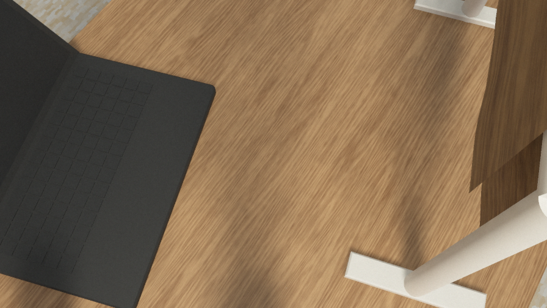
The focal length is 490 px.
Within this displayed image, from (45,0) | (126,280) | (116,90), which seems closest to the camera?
(126,280)

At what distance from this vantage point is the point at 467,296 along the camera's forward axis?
55.7cm

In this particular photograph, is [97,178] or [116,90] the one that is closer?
[97,178]

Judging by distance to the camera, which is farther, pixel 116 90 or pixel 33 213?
pixel 116 90

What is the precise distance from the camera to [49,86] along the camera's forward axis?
650 millimetres

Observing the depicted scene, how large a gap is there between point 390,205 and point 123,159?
343mm

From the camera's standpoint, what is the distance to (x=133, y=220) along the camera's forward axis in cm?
59.0

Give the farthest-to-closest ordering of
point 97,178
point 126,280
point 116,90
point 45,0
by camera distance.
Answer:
1. point 45,0
2. point 116,90
3. point 97,178
4. point 126,280

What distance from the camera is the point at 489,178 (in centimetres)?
47.3

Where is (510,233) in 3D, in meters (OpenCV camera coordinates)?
(0.152, 0.051, 0.314)

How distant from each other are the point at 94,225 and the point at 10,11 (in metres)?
0.29

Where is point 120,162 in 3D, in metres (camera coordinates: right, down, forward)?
(-0.194, 0.010, 0.620)

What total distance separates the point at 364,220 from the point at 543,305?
836mm

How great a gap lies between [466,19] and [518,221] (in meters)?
0.50

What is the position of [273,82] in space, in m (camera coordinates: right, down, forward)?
(0.000, -0.099, 0.681)

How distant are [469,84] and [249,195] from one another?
0.34 m

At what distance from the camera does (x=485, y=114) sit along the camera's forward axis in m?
0.41

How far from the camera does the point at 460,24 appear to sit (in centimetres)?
72.2

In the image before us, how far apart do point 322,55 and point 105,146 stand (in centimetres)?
32.2

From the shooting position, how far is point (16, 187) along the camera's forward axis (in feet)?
1.99

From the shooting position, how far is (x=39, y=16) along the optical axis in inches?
59.44

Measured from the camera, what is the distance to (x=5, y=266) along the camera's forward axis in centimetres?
56.8

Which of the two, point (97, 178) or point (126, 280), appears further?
point (97, 178)
